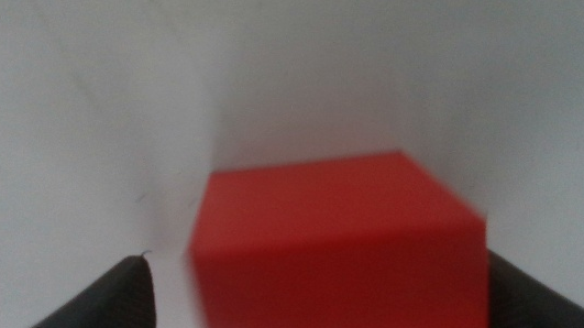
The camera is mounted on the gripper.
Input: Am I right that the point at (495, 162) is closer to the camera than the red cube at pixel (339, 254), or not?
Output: no
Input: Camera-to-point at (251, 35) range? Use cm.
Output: 12.4 centimeters
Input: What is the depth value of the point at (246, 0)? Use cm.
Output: 12.2 centimeters
